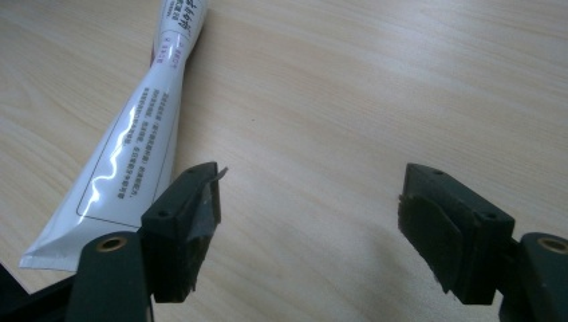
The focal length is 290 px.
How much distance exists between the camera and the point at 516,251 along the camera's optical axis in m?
0.063

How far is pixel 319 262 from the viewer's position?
123mm

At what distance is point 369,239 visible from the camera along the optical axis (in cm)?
12.5

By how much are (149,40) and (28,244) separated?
5.82 inches

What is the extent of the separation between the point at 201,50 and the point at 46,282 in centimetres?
15.5

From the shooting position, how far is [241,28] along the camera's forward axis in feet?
0.676

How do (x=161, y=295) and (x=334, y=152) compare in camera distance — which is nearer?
(x=161, y=295)

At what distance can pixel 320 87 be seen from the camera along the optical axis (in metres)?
0.171

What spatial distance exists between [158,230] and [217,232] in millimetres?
73

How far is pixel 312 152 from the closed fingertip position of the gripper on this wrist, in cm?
4.0

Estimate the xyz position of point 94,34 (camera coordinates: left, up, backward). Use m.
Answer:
(0.145, 0.097, -0.221)

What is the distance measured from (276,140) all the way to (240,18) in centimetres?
11.3

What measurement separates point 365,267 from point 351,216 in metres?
0.022

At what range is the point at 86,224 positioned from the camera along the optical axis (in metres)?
0.107

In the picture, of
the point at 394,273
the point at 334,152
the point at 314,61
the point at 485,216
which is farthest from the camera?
the point at 314,61

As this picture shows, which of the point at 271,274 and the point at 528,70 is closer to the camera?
the point at 271,274

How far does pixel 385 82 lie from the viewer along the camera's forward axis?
0.554 feet

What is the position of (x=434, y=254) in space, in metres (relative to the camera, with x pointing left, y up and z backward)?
(-0.041, -0.025, -0.079)

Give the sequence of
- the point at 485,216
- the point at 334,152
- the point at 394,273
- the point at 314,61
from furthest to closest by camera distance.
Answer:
1. the point at 314,61
2. the point at 334,152
3. the point at 394,273
4. the point at 485,216

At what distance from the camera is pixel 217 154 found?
15.4 cm

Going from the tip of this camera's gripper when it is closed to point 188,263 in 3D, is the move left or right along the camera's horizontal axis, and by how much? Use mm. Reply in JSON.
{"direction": "left", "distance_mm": 31}

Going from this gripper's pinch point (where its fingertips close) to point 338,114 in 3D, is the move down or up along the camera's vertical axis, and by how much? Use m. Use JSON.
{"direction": "up", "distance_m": 0.032}

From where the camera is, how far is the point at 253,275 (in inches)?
4.82

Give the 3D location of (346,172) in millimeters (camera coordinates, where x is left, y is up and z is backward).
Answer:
(-31, -6, -142)

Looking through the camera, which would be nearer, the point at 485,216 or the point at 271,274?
the point at 485,216

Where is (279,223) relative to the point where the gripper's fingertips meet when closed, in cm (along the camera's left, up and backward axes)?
(1.1, -2.2, -2.0)

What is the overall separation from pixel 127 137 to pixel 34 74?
14.5 centimetres
